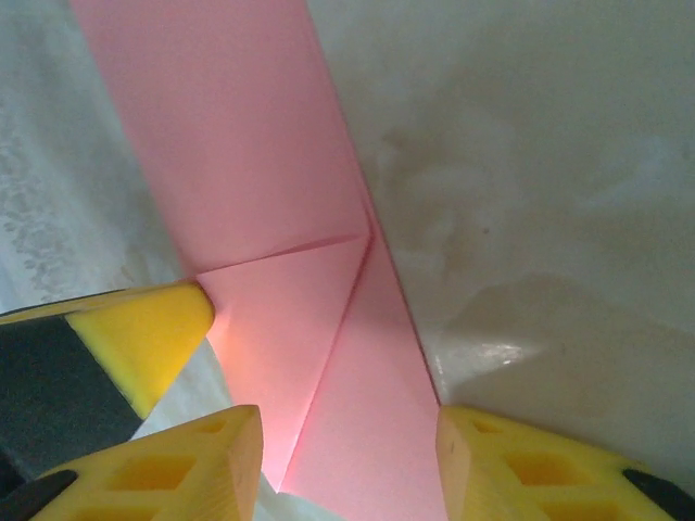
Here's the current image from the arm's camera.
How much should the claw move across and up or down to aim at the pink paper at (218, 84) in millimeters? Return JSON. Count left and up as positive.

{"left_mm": 33, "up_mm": 67}

